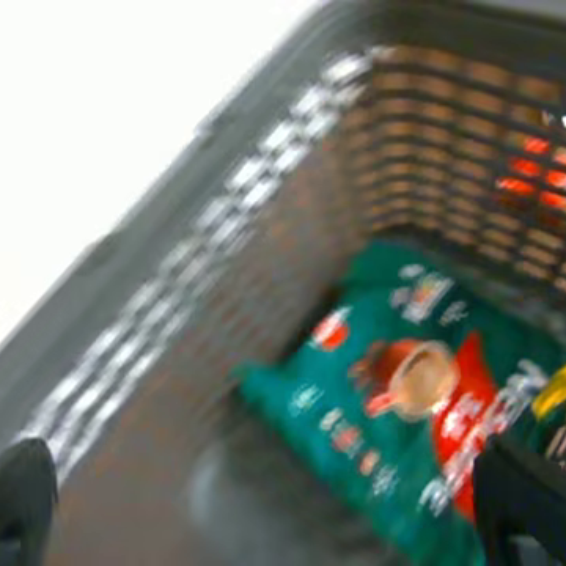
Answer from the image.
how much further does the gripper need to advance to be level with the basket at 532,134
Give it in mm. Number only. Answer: 290
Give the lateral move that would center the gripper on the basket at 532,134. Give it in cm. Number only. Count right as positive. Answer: +17.9
